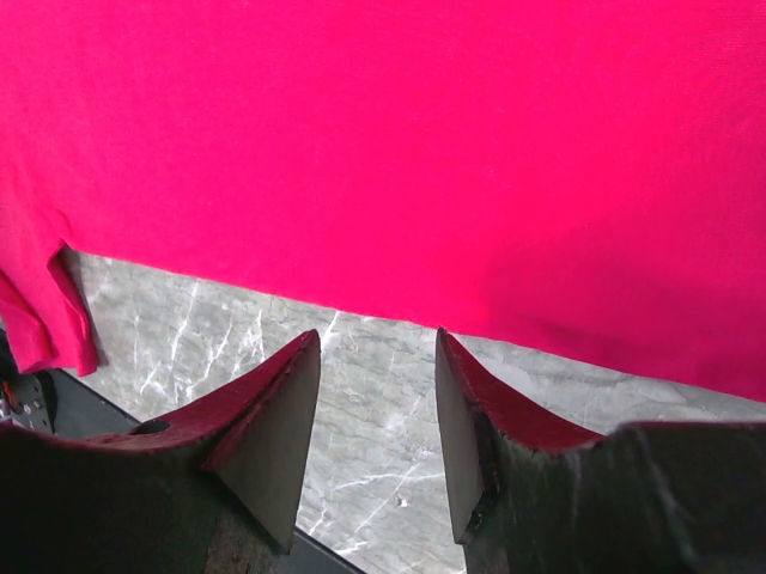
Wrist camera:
[request] How far forward along the tool axis does the fabric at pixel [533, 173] sit relative to the gripper's fingertips, in centimetres? Just the number.
[reply] 4.5
[request] On which side, left or right, of the fingers is the fabric?
[reply] right
